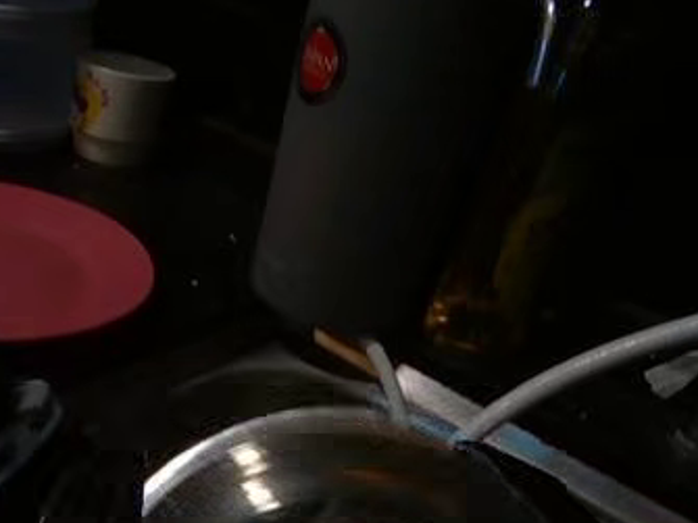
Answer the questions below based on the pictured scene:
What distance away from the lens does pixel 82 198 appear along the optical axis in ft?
2.044

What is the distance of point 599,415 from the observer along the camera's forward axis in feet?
1.733

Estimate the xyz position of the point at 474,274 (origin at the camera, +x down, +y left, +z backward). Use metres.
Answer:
(0.009, -0.075, -0.535)

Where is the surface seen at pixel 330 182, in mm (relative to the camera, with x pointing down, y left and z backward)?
(-46, 12, -505)

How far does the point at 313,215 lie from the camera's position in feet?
1.690

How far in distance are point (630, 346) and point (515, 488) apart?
323mm

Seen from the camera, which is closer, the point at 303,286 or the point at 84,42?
the point at 303,286

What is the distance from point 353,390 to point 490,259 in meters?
0.116

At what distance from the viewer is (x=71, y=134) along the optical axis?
704mm

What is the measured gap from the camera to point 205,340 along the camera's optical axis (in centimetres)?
51.4

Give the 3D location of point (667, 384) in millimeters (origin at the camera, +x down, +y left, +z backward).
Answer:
(72, -180, -506)

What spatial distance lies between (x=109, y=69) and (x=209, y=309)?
0.857 ft

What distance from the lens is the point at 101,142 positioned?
2.256 feet

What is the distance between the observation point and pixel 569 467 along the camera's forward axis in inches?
19.71

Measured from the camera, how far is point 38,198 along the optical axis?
56.4cm

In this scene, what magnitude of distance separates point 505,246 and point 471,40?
0.123m

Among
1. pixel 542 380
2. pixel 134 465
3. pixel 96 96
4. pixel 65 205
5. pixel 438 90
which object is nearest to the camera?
pixel 134 465

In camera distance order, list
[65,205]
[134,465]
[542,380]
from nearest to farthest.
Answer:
[134,465] → [542,380] → [65,205]

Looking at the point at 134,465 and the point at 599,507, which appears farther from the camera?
the point at 599,507

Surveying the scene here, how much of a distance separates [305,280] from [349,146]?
88 mm

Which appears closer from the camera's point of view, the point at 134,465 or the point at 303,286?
the point at 134,465

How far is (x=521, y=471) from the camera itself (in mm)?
97

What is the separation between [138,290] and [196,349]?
0.177 feet
